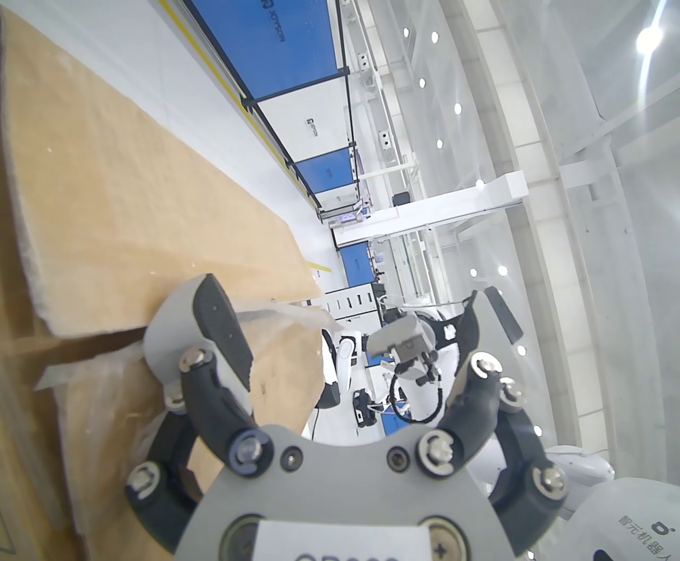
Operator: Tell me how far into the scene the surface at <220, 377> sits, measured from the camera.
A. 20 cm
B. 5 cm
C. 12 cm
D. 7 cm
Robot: D. 7 cm
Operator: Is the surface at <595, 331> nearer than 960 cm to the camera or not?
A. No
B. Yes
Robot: B. Yes
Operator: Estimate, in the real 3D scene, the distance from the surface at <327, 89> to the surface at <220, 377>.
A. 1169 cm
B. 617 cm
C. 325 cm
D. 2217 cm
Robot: C. 325 cm
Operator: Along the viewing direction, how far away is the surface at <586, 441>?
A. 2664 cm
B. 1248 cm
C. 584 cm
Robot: C. 584 cm
